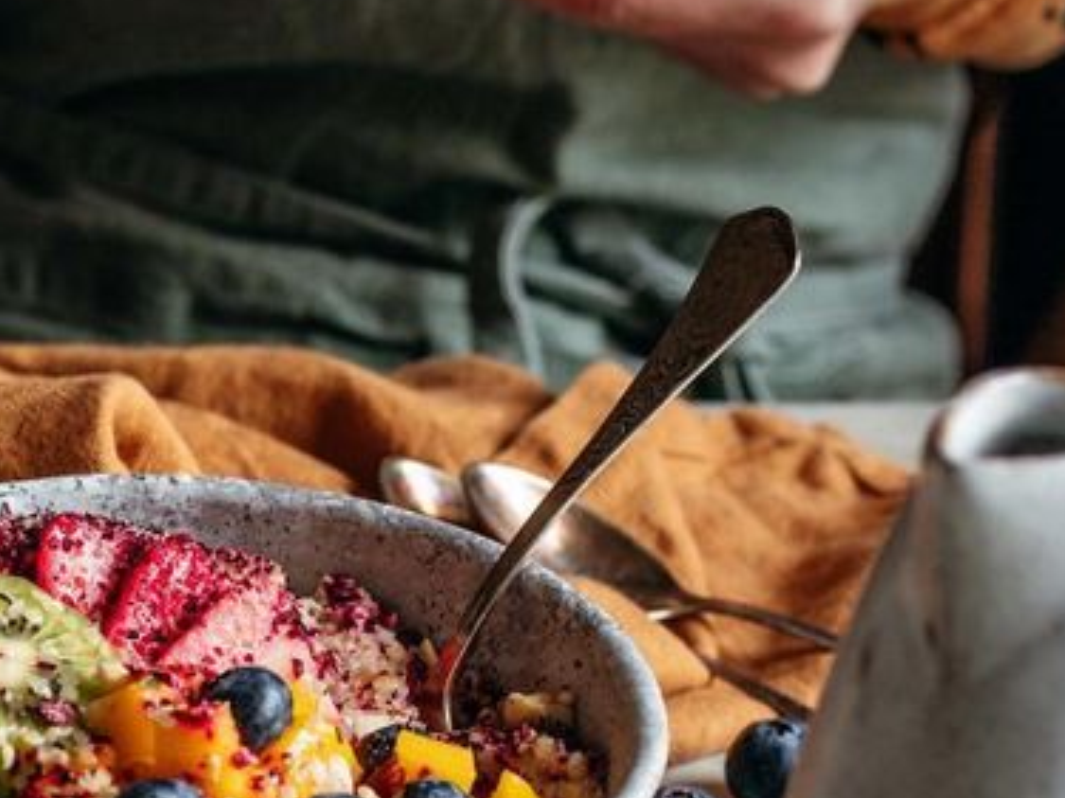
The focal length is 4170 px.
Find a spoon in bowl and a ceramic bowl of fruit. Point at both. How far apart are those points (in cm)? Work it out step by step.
Spoon in bowl: at (646, 396), depth ≈ 75.2 cm
Ceramic bowl of fruit: at (186, 773), depth ≈ 65.9 cm
Difference in the image plane ≈ 10.6 cm
Depth difference = 75.2 − 65.9 = 9.3 cm
Total distance = √(difference in the image plane² + depth difference²) = √(10.6² + 9.3²) = 14.1 cm
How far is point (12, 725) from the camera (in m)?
0.67
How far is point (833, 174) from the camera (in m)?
1.11
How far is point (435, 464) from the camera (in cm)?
84.7
